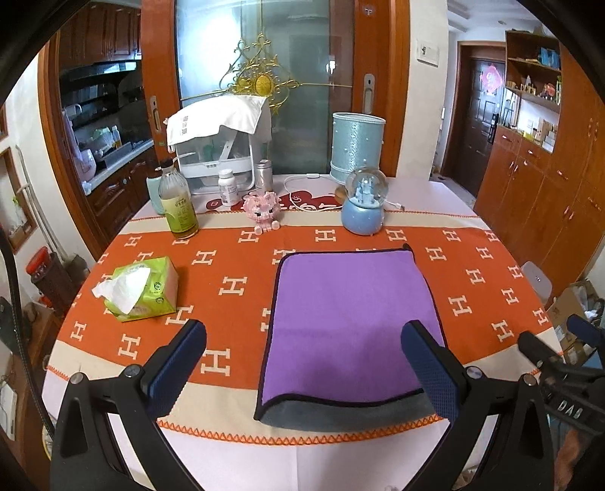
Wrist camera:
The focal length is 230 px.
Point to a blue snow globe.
<362, 208>
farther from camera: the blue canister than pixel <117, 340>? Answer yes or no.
yes
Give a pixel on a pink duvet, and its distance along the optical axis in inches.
pink duvet not visible
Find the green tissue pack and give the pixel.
<139, 289>
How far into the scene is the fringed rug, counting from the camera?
not visible
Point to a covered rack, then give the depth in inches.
<219, 147>, 24.3 inches
